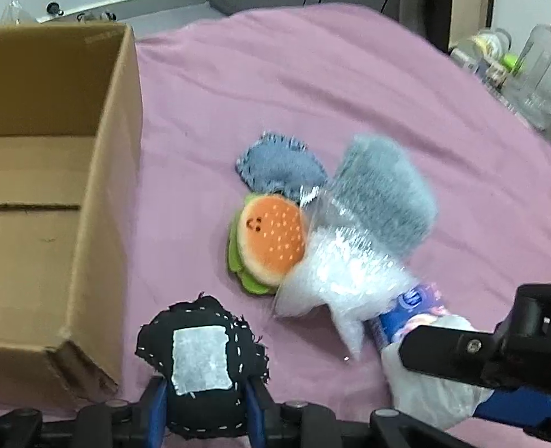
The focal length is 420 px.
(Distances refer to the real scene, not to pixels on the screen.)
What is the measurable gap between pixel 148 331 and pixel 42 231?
12.4 centimetres

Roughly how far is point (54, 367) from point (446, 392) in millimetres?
136

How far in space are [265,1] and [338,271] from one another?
4.537 feet

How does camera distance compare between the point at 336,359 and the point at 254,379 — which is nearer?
the point at 254,379

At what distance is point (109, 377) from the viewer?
0.154m

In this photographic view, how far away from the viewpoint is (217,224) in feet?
0.847

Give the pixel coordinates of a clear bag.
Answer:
[345,272]

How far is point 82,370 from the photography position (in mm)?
130

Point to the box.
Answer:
[111,204]

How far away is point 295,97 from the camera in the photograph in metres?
0.366

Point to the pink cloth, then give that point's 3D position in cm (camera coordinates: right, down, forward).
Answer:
(322,82), at (4.8, -13.6, 38.2)

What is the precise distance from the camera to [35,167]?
242 millimetres

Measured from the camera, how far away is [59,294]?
19.8 centimetres

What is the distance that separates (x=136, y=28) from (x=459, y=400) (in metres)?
1.426

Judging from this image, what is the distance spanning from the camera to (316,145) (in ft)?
1.090

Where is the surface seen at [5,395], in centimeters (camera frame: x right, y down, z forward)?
(-11.5, 7.2, 13.9)

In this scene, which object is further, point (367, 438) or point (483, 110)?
point (483, 110)

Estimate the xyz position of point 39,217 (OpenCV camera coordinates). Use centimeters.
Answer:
(-14.1, -0.8, 22.2)

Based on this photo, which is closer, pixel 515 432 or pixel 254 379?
pixel 254 379

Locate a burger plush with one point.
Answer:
(270,244)

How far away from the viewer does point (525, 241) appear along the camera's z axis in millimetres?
344
